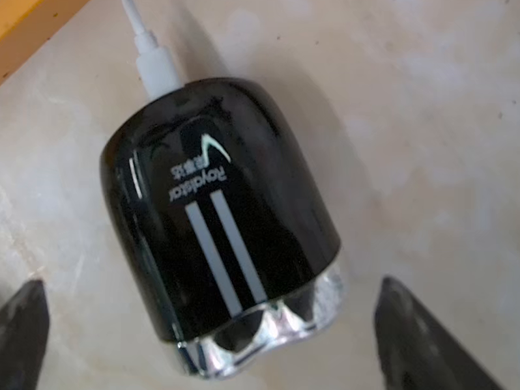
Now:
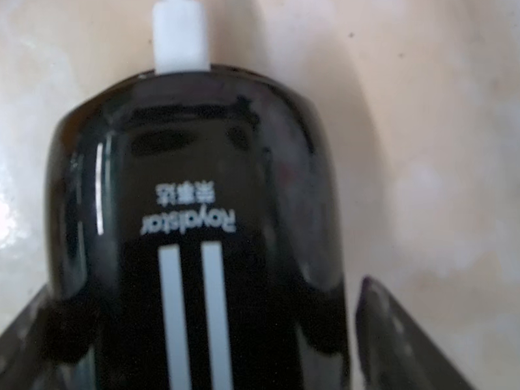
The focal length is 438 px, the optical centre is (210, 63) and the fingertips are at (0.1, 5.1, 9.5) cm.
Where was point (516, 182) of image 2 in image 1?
[424, 111]
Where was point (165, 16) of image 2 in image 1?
[144, 63]
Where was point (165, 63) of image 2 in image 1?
[154, 92]
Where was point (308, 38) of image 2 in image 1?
[249, 47]
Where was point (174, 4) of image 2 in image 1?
[147, 54]
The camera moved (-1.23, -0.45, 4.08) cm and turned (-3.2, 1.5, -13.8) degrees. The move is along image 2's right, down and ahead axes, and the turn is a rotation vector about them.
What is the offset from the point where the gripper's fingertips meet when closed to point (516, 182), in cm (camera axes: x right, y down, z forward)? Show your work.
Match in image 1: (424, 111)
Lens distortion: small
Corrected for the turn = (424, 111) rotated by (3.2, -1.5, 13.8) degrees = (394, 133)
Parallax in x = 394 − 516 = -122 px
Pixels from centre = 394 − 210 = 184 px
Depth = (focal length × move right − pixels from centre × move ahead) / parallax = (438 × (-1.23) − 184 × 4.08) / (-122) = (-538.74 − 750.72) / (-122) = -1289.46 / (-122) = 10.6 cm
Right of the camera ≈ 7.4 cm
Down from the camera ≈ 2.7 cm
From the fingertips = (right, down, depth) − fingertips = (7.4, 2.7, 10.6) − (0.1, 5.1, 9.5) = (7.3, -2.4, 1.1) cm
Would closing now pinch that exact spot? no
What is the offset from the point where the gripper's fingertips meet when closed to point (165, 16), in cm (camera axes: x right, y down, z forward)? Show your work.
Match in image 1: (144, 63)
Lens distortion: small
Corrected for the turn = (144, 63) rotated by (3.2, -1.5, 13.8) degrees = (137, 21)
Parallax in x = 137 − 165 = -28 px
Pixels from centre = 137 − 210 = -73 px
Depth = (focal length × move right − pixels from centre × move ahead) / parallax = (438 × (-1.23) − (-73) × 4.08) / (-28) = (-538.74 − (-297.84)) / (-28) = -240.9 / (-28) = 8.6 cm
Right of the camera = (x − centre x) × depth / focal length = (165 − 210) × 8.6 / 438 = -0.9 cm
Down from the camera = (y − centre y) × depth / focal length = (16 − 63) × 8.6 / 438 = -0.9 cm
From the fingertips = (right, down, depth) − fingertips = (-0.9, -0.9, 8.6) − (0.1, 5.1, 9.5) = (-1.0, -6.0, -0.9) cm
Would closing now pinch that exact spot? no
